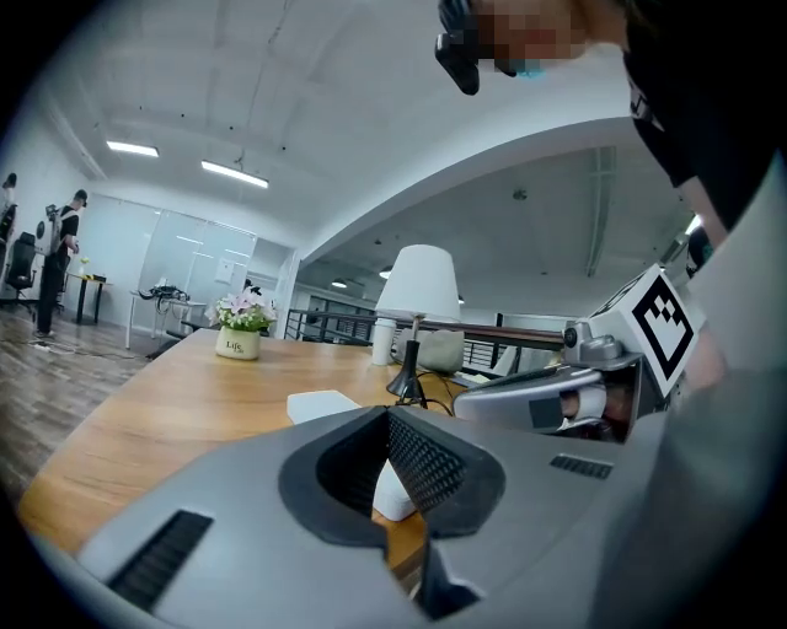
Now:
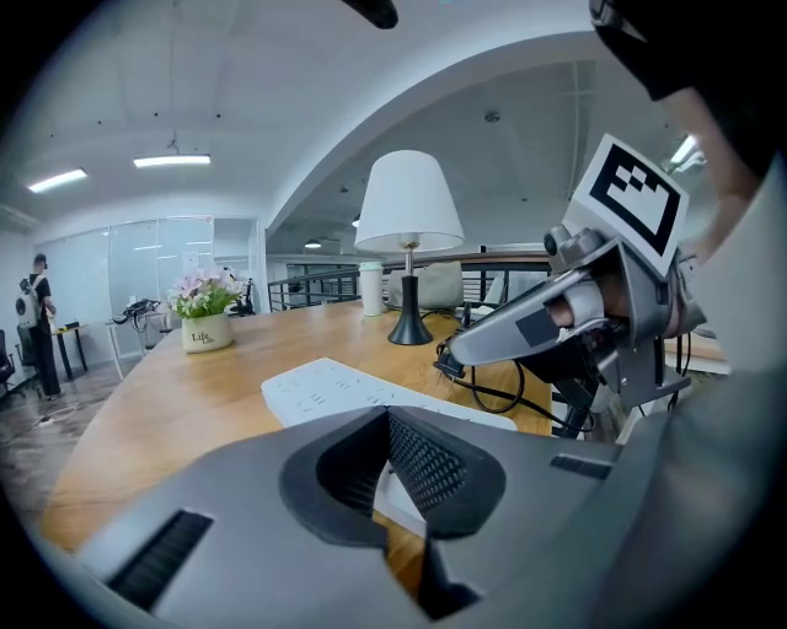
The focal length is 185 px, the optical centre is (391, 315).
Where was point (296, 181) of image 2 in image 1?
[338, 226]
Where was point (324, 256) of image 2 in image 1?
[346, 296]
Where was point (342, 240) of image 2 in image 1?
[366, 285]
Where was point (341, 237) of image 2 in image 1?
[366, 283]
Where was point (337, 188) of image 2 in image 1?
[372, 239]
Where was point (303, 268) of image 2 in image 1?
[324, 303]
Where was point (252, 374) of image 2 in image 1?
[270, 389]
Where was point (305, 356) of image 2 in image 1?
[317, 386]
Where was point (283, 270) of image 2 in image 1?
[306, 301]
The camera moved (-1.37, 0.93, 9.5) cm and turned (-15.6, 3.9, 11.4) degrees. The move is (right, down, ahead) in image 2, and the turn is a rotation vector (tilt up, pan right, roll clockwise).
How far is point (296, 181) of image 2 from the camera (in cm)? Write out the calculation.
Same point in image 1: (338, 226)
Lens distortion: too large to triangulate
Estimated depth ≈ 200.7 cm
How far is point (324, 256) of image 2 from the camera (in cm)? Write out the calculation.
Same point in image 1: (346, 296)
Lens distortion: small
With the camera's turn undone = (346, 296) rotated by (15.6, -3.9, -11.4) degrees = (321, 253)
Shift in x = 321 - 324 = -3 px, too small to triangulate
Estimated depth ≈ 568.7 cm
